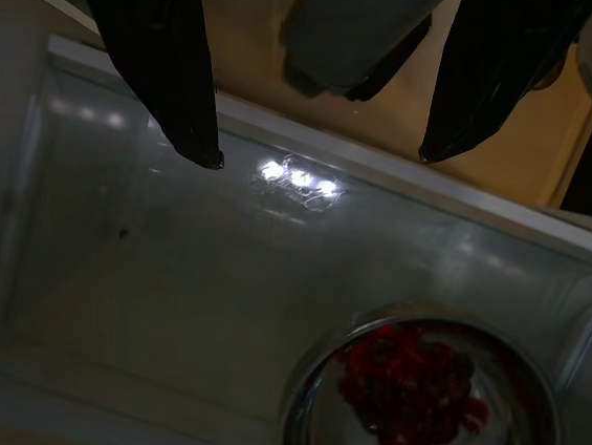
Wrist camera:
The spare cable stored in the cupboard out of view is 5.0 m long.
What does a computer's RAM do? It temporarily holds the data and programs the computer is currently using.
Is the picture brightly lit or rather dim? Rather dim
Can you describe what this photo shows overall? Dark gripper fingers reach in from the top over a pale, shallow container or surface with a light rim. A round, shiny metallic bowl holding dark red pieces sits at the lower right, and a tan surface is visible at the top.
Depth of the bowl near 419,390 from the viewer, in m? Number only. 0.314
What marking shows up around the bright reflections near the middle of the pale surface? There is an irregular, wrinkled or smeared patch around the bright spots of light.
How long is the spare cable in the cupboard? 5.0 m
